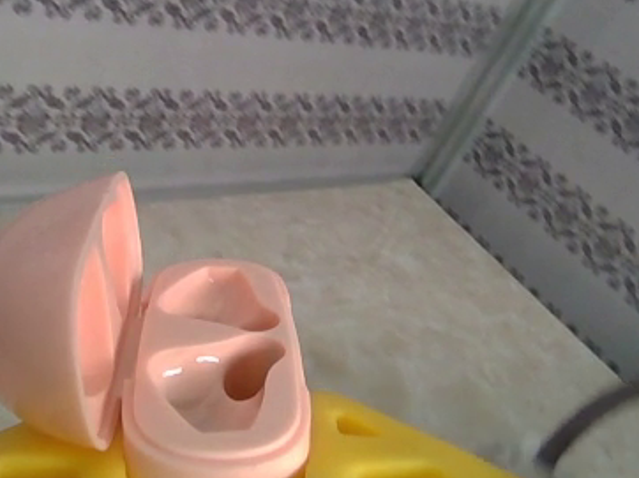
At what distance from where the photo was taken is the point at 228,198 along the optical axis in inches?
28.73

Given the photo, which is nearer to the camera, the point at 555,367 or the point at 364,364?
the point at 364,364

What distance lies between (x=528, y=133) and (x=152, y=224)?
19.72 inches

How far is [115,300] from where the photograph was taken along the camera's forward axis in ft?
0.276

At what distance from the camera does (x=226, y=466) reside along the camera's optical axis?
67mm

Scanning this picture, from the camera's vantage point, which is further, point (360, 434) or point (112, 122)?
point (112, 122)

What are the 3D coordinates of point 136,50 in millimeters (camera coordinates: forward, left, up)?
(582, 159, 165)

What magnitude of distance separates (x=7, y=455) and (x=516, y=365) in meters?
0.697

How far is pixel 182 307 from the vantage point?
0.096 m

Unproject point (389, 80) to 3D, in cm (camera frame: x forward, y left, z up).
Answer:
(82.5, -8.1, 18.7)

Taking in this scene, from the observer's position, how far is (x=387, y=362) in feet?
2.107

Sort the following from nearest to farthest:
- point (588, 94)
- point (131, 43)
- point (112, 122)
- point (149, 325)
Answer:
point (149, 325)
point (131, 43)
point (112, 122)
point (588, 94)

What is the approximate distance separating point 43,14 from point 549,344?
1.960 feet

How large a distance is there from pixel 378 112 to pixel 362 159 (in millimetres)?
75

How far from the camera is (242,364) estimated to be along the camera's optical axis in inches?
3.37

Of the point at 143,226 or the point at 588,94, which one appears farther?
the point at 588,94

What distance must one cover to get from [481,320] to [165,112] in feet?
1.270

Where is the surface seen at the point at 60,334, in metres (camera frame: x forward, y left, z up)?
(0.063, 0.024, -0.009)

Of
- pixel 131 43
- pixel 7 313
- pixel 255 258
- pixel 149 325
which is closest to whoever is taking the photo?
pixel 7 313

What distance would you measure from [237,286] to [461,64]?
840mm

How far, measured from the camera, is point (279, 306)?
9.4cm

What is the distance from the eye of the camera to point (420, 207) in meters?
0.898

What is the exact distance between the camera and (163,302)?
0.093 metres
